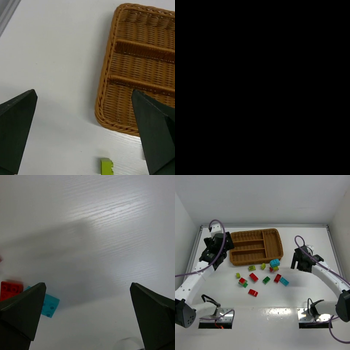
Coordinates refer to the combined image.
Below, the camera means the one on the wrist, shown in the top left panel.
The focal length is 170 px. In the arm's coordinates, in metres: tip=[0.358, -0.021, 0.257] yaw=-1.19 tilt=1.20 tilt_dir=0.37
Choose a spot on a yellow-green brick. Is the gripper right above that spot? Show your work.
Yellow-green brick: at (106, 167)
Where the gripper would land: (82, 115)
Gap right in the picture ≈ 0.048 m
Gap up in the picture ≈ -0.102 m
Picture right, in the arm's axes = (cos(yaw), sin(yaw)) = (cos(-1.19), sin(-1.19)) = (0.372, -0.928)
Picture up, in the arm's axes = (-sin(yaw), cos(yaw)) = (0.928, 0.372)
Move = gap right × picture right + gap up × picture up = 0.048 × (0.372, -0.928) + (-0.102) × (0.928, 0.372) = (-0.077, -0.082) m
New position = tip + move = (0.358, -0.021) + (-0.077, -0.082) = (0.281, -0.103) m
Length of the move = √((-0.077)² + (-0.082)²) = 0.112 m
Lined up (within 0.02 m)? 0.112 ≥ 0.02, so no
